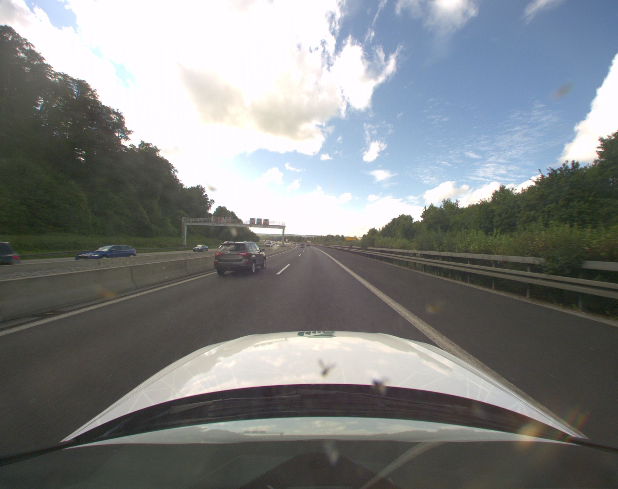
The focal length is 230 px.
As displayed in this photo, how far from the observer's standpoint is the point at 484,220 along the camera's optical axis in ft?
123

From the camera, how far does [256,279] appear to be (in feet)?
33.9

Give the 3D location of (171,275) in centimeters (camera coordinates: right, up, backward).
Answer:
(-647, -147, -1052)

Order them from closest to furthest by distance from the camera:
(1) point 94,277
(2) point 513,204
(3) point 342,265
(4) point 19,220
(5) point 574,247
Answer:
1. (5) point 574,247
2. (1) point 94,277
3. (3) point 342,265
4. (2) point 513,204
5. (4) point 19,220

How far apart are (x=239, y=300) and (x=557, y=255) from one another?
8.29 metres

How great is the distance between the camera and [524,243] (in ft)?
23.5

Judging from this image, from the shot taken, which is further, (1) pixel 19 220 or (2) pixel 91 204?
(2) pixel 91 204

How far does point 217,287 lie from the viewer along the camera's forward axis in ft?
27.5

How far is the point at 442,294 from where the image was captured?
6864 mm

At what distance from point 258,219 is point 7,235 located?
4314 centimetres

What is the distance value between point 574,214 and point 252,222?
6040 cm

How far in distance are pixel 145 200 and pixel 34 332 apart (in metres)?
81.4

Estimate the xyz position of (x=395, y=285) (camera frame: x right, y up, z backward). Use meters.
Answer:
(2.99, -1.53, -8.38)

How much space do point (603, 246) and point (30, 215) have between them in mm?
60062

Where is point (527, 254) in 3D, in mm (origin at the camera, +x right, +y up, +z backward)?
(6593, -355, -7111)

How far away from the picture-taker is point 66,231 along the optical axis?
42806mm

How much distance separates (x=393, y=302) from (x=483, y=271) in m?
4.68

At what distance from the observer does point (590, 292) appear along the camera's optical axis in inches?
200

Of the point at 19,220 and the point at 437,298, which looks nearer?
the point at 437,298

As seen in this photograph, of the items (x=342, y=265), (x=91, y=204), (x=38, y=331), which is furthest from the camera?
(x=91, y=204)

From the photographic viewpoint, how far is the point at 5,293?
4995mm

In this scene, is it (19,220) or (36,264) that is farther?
(19,220)

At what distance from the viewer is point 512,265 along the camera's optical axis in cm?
777
